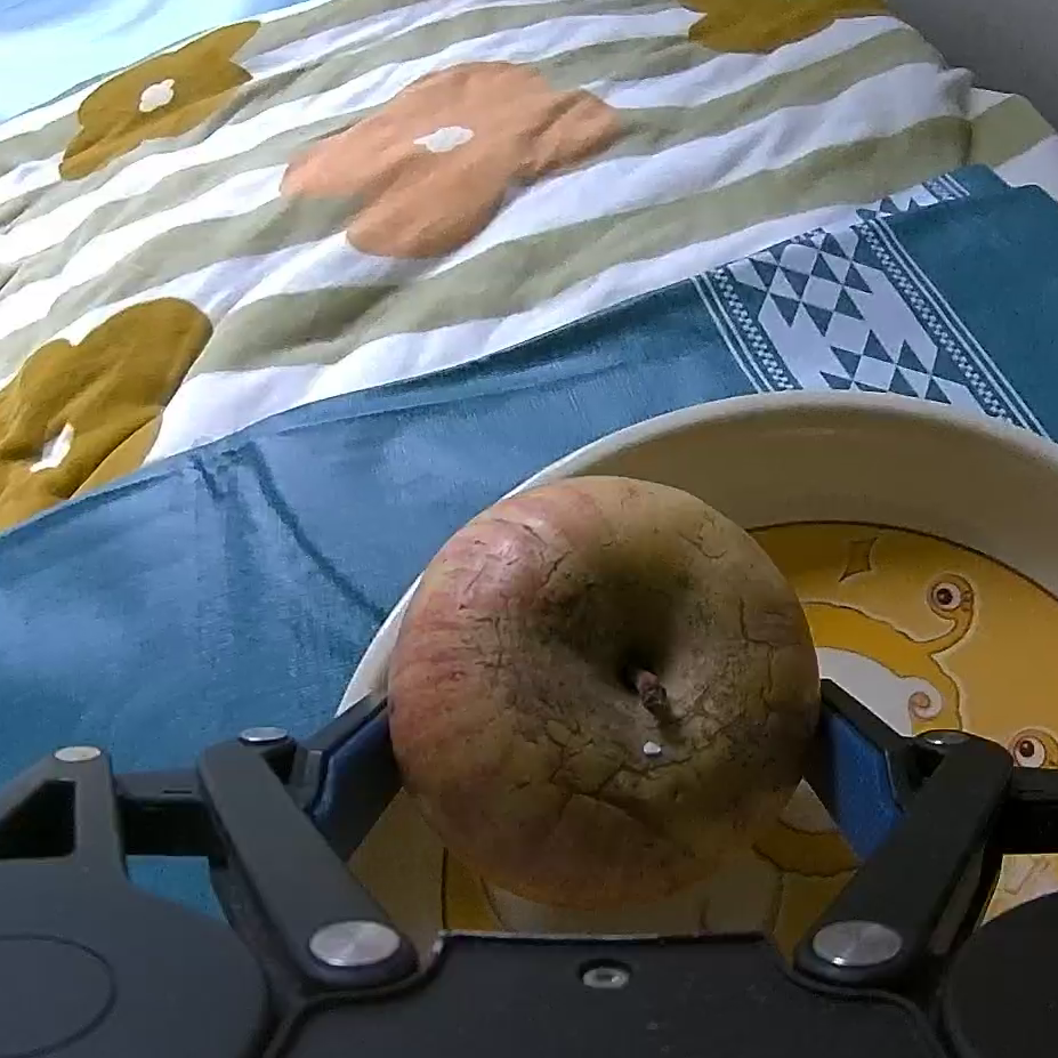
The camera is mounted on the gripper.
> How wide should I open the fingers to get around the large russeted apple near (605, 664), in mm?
About 66 millimetres, judging by the image.
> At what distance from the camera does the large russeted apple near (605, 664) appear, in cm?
Approximately 12.1 centimetres.
